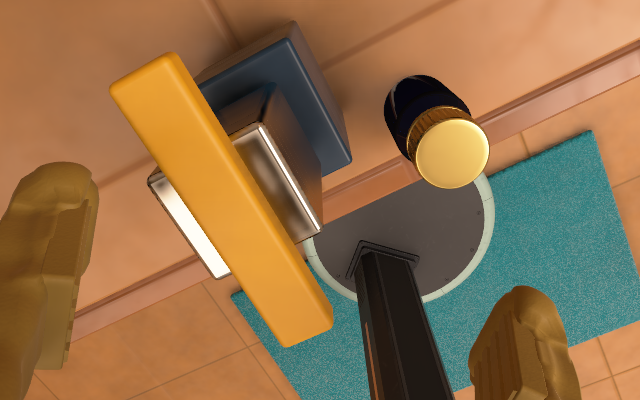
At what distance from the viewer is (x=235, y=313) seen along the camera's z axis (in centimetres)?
144.3

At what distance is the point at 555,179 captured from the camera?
4.162 ft

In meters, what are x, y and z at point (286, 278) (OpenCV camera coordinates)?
(-0.008, 0.020, 0.131)

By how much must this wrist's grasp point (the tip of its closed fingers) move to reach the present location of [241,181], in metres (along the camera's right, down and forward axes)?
(-0.013, -0.023, -0.013)

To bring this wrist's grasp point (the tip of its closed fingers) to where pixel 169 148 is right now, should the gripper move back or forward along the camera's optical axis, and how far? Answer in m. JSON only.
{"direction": "back", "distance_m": 0.017}

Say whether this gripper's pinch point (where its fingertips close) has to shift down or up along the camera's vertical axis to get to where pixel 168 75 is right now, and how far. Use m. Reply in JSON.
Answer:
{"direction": "up", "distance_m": 0.045}

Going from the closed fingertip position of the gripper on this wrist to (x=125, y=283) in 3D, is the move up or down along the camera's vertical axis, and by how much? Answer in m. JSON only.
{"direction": "down", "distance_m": 0.030}

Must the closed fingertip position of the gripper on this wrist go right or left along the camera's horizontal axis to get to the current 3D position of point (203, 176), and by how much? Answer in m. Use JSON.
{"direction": "left", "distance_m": 0.021}

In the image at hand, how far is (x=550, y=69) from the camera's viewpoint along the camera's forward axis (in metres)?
0.257

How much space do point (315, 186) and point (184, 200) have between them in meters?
0.042

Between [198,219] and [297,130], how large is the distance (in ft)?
0.175

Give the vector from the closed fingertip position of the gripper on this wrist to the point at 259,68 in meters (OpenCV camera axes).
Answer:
(-0.016, -0.065, 0.047)

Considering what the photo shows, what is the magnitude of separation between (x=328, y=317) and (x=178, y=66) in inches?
2.85

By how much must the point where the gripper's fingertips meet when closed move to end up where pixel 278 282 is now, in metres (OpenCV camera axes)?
(-0.005, 0.002, -0.003)

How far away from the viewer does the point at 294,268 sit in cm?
13.0

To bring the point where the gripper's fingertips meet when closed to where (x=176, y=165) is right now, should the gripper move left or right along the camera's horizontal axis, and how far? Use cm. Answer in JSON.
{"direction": "left", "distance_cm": 2.7}

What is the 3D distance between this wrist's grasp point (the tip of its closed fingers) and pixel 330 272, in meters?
1.036

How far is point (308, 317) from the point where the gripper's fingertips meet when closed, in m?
0.012

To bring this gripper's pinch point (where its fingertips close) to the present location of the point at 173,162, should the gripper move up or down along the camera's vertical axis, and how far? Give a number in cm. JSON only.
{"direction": "up", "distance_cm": 2.8}

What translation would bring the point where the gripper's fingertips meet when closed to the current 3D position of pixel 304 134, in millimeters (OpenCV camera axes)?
(0, -41, 40)
